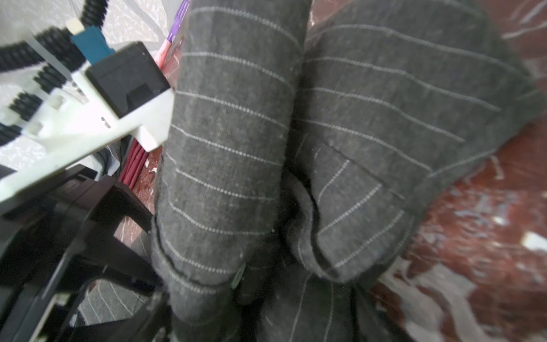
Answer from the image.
<question>Looking at this photo, what's the depth of the surface at 502,228?
Options: 14.5 cm | 8.0 cm</question>
<answer>8.0 cm</answer>
<question>Find the distance between the surface at 376,28 and the camera.
Options: 4.6 cm | 14.1 cm | 8.0 cm | 2.6 cm</question>
<answer>8.0 cm</answer>
<question>What distance separates the surface at 88,112 from the camera?
Options: 10.1 cm | 21.5 cm</question>
<answer>10.1 cm</answer>
<question>Distance of the surface at 3,314 from the lens?
Options: 13.4 cm | 7.3 cm</question>
<answer>7.3 cm</answer>
<question>For this image, determine the depth of the surface at 102,184.
Options: 7.0 cm | 13.8 cm</question>
<answer>13.8 cm</answer>
